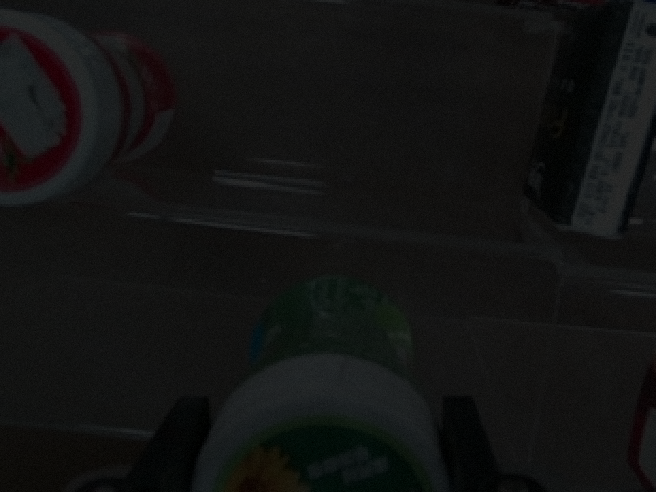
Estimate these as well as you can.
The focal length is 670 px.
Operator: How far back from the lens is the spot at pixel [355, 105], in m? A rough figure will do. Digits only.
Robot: 0.27
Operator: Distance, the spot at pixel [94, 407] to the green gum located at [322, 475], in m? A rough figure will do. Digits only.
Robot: 0.12
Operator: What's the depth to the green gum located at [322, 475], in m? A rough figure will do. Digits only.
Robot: 0.13
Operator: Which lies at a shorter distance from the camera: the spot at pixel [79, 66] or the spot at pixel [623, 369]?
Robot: spot at pixel [79, 66]
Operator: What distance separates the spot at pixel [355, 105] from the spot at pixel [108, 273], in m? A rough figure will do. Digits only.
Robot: 0.12
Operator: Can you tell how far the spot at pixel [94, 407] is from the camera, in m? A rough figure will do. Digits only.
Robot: 0.23
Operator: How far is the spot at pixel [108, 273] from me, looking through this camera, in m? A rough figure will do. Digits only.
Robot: 0.24
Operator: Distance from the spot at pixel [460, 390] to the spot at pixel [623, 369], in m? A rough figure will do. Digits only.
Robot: 0.05
